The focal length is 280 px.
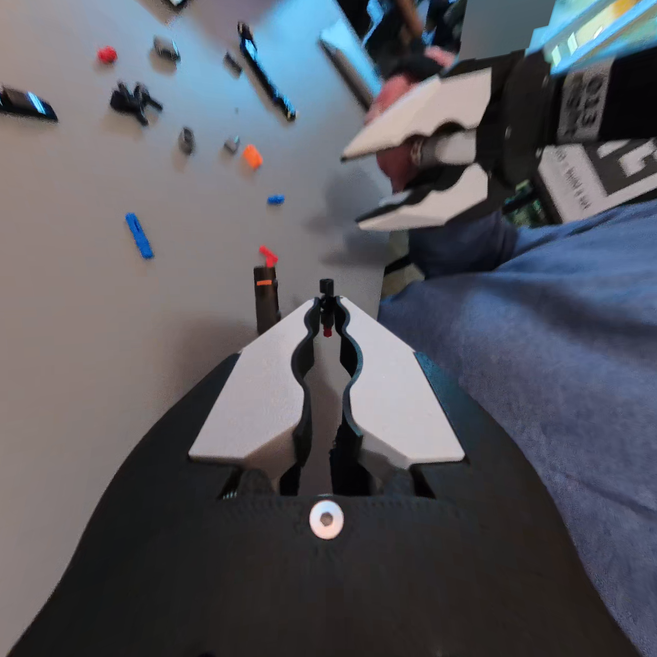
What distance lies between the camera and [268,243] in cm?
21.1

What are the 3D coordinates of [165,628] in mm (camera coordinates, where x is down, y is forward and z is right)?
(42, 38, -23)

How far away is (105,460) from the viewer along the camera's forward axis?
112mm

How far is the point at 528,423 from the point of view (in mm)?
167

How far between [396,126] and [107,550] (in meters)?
0.188

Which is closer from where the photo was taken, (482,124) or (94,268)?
(94,268)

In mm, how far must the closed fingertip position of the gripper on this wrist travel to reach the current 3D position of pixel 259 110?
217

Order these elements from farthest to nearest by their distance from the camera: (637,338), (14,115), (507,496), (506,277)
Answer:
(506,277) → (637,338) → (14,115) → (507,496)

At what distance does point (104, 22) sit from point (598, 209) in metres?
0.765

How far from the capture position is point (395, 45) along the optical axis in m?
1.538

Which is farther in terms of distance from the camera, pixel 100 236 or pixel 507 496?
pixel 100 236

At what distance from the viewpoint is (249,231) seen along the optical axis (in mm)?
202

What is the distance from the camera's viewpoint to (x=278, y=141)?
0.258 metres

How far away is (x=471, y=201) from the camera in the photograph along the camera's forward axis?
0.615 ft

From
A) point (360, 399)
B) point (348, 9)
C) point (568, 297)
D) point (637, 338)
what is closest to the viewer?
point (360, 399)

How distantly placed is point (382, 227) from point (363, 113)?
383mm

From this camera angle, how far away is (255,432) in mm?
69

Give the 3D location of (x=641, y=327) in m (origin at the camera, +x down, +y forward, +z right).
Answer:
(-0.001, 0.166, 0.189)

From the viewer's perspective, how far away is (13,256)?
111mm

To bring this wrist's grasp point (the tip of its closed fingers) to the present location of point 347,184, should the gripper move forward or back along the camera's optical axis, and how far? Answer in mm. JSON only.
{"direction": "forward", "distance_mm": 174}

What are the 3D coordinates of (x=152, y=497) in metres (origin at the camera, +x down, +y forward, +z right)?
(0.034, 0.056, -0.036)

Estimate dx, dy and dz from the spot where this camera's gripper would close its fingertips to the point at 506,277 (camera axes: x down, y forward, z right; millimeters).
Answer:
(-30, 90, 156)

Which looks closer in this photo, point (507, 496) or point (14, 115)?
point (507, 496)

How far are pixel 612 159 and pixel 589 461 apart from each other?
67.3 centimetres

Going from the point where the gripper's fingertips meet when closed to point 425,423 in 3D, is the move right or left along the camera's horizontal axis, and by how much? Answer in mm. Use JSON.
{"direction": "right", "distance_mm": 25}

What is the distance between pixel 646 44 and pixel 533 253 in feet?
0.476

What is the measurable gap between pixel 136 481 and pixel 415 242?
34.3cm
